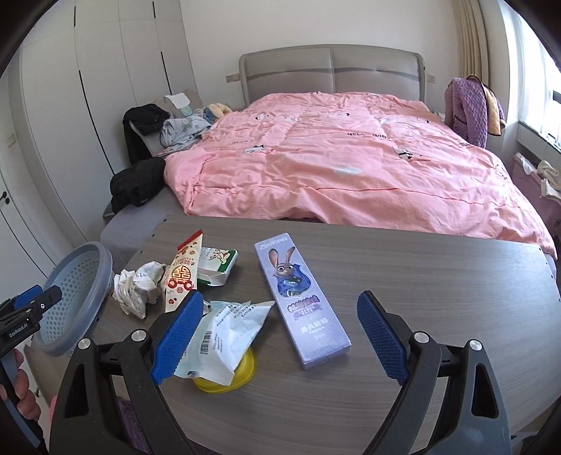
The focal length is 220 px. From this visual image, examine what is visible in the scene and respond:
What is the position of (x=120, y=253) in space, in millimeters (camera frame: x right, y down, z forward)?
(-562, 67, 600)

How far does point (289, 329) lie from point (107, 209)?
169.1 cm

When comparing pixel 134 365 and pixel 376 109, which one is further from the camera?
pixel 376 109

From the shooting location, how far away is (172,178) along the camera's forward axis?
2.159ft

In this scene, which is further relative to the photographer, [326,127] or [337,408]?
[326,127]

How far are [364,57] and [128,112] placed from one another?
2.060m

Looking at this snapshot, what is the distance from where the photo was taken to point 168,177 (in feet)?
2.300

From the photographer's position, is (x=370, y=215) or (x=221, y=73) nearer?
(x=370, y=215)

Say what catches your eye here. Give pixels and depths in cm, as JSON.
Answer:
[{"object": "pink duvet", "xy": [333, 165], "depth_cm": 59.3}, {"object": "red-and-white wrapper", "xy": [182, 277], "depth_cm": 21.2}, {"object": "green-and-white pack", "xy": [214, 266], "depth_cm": 24.1}, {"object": "yellow lid", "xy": [242, 376], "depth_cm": 15.9}, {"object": "purple box", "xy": [300, 301], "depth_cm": 19.1}, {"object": "white plastic bag", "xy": [224, 336], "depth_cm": 16.1}]

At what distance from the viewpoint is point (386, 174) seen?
538 millimetres

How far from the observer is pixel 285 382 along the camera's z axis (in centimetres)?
16.2

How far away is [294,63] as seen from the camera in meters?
1.589

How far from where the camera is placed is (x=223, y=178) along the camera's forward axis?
680 millimetres

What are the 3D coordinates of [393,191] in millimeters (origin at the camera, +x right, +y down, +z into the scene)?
(269, -104, 460)

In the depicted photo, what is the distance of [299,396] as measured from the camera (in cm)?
15.0

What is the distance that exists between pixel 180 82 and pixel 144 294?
2.536 meters

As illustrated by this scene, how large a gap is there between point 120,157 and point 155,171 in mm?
1022

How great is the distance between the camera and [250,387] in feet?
0.528
